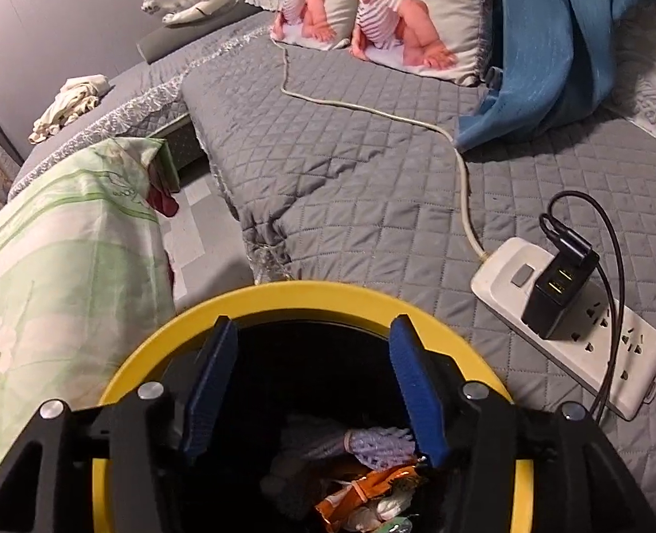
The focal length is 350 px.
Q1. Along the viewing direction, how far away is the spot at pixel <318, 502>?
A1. Approximately 0.317 m.

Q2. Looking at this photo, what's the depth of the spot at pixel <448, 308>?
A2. Approximately 0.304 m.

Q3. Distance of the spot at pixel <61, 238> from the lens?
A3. Approximately 0.338 m.

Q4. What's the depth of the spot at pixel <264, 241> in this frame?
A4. Approximately 0.539 m.

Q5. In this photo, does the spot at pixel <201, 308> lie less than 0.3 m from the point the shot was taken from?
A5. Yes.

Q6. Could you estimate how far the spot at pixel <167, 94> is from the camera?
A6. Approximately 1.101 m.

